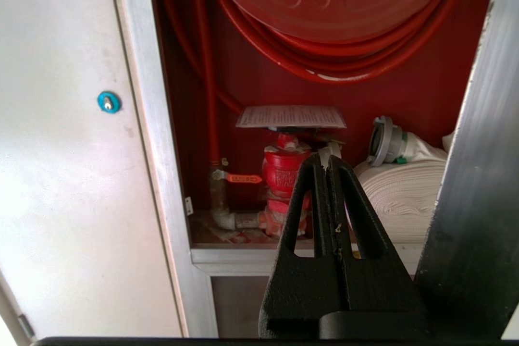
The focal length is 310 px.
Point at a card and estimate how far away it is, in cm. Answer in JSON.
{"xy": [291, 117], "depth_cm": 58.9}
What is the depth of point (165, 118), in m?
0.51
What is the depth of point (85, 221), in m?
0.85
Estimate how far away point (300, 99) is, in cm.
67.0
